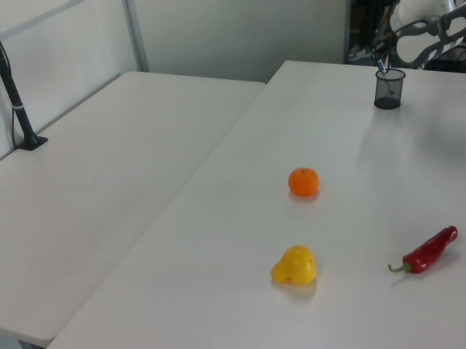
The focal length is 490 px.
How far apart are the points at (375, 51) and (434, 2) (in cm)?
25.3
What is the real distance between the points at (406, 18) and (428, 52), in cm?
15.9
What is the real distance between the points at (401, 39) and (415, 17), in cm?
9.1
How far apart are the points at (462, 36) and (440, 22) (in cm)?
6.0
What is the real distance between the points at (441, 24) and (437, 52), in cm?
11.2
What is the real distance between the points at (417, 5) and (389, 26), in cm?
14.0
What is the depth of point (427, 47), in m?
1.164
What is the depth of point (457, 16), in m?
1.070
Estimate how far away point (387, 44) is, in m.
1.416
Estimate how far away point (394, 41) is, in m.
1.376
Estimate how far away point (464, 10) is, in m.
1.053
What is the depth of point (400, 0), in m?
1.335
